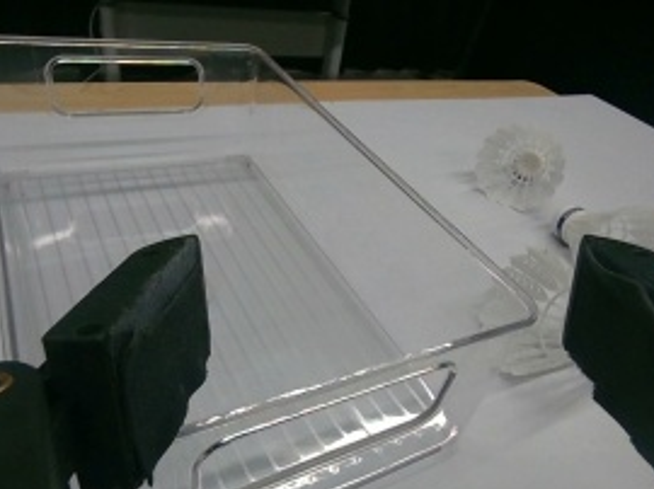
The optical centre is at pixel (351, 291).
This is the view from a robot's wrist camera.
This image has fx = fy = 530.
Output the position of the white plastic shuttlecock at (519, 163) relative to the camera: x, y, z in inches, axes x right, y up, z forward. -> (5.0, 3.8, 15.8)
